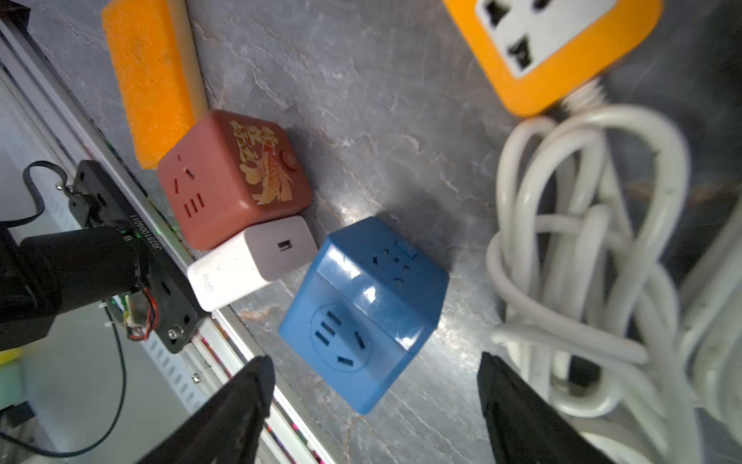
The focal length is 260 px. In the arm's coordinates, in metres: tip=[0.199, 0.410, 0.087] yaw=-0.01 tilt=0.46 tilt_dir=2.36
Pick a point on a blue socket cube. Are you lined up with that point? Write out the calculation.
Blue socket cube: at (359, 323)
Spot straight below the gripper: (384, 352)
Error right in the image ~ -0.011 m
Error up in the image ~ 0.009 m
Image right, in the arm's axes = (cos(yaw), sin(yaw)) = (cos(-0.01), sin(-0.01)) = (1.000, -0.010)
Image up, in the arm's axes = (-sin(yaw), cos(yaw)) = (0.010, 1.000)
Move = error right * image right + error up * image up = -0.011 * (1.000, -0.010) + 0.009 * (0.010, 1.000) = (-0.011, 0.009) m
New position = tip + move = (0.199, 0.410) + (-0.011, 0.009) = (0.188, 0.419) m
Length of the move = sqrt((-0.011)**2 + 0.009**2) = 0.014 m
Lined up (within 0.02 m)? 0.014 < 0.02, so yes
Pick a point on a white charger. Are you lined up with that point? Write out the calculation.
White charger: at (274, 247)
Spot straight below the gripper: (384, 352)
Error right in the image ~ -0.074 m
Error up in the image ~ 0.030 m
Image right, in the arm's axes = (cos(yaw), sin(yaw)) = (cos(-0.01), sin(-0.01)) = (1.000, -0.010)
Image up, in the arm's axes = (-sin(yaw), cos(yaw)) = (0.010, 1.000)
Move = error right * image right + error up * image up = -0.074 * (1.000, -0.010) + 0.030 * (0.010, 1.000) = (-0.074, 0.031) m
New position = tip + move = (0.199, 0.410) + (-0.074, 0.031) = (0.125, 0.441) m
Length of the move = sqrt((-0.074)**2 + 0.031**2) = 0.080 m
Lined up (within 0.02 m)? 0.080 >= 0.02, so no
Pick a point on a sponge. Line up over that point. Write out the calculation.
Sponge: at (145, 26)
Spot straight below the gripper: (384, 352)
Error right in the image ~ -0.192 m
Error up in the image ~ 0.167 m
Image right, in the arm's axes = (cos(yaw), sin(yaw)) = (cos(-0.01), sin(-0.01)) = (1.000, -0.010)
Image up, in the arm's axes = (-sin(yaw), cos(yaw)) = (0.010, 1.000)
Move = error right * image right + error up * image up = -0.192 * (1.000, -0.010) + 0.167 * (0.010, 1.000) = (-0.190, 0.169) m
New position = tip + move = (0.199, 0.410) + (-0.190, 0.169) = (0.009, 0.579) m
Length of the move = sqrt((-0.190)**2 + 0.169**2) = 0.254 m
Lined up before moving (within 0.02 m)? 0.254 >= 0.02, so no
